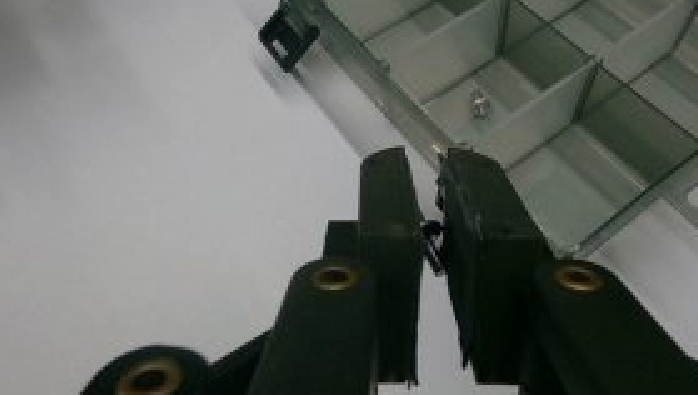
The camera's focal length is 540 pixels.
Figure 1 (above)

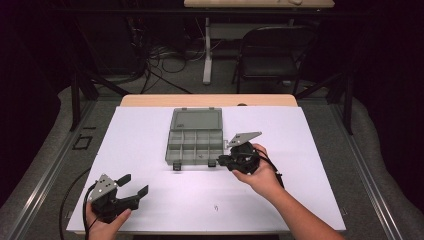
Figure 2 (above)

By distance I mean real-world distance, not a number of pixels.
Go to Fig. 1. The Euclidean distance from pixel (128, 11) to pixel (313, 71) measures 0.119 m.
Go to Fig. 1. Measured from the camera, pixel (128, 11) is 0.300 m away.
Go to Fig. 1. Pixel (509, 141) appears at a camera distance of 0.199 m.
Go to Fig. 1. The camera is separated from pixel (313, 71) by 0.263 m.
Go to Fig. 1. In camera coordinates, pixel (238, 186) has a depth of 0.238 m.
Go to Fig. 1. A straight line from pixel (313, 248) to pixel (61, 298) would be 0.103 m long.
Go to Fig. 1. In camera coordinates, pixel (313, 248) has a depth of 0.220 m.
